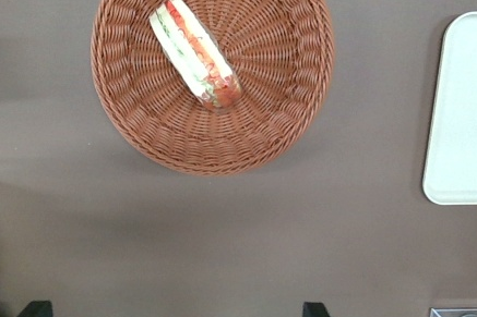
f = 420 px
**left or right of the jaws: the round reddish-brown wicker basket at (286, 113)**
Right.

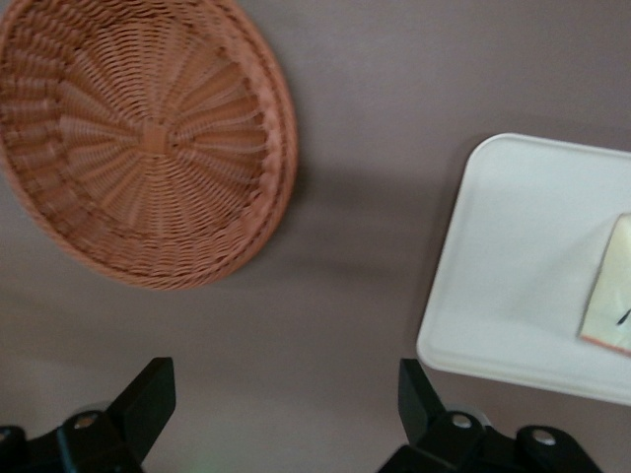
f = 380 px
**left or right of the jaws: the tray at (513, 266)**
Right.

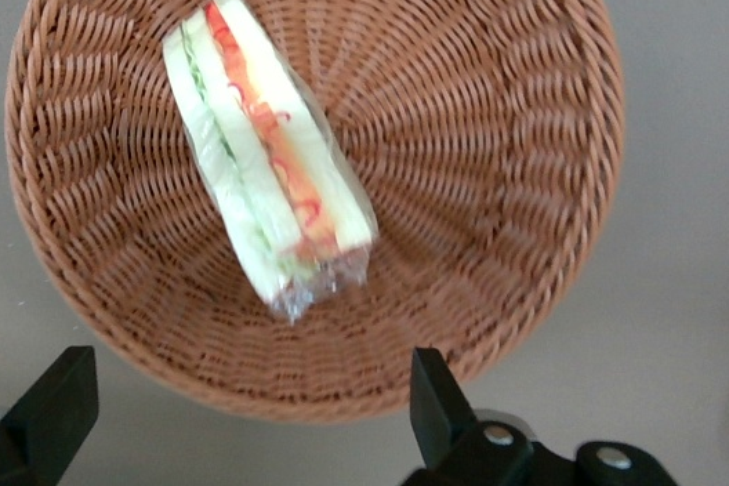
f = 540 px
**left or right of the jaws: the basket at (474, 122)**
Right.

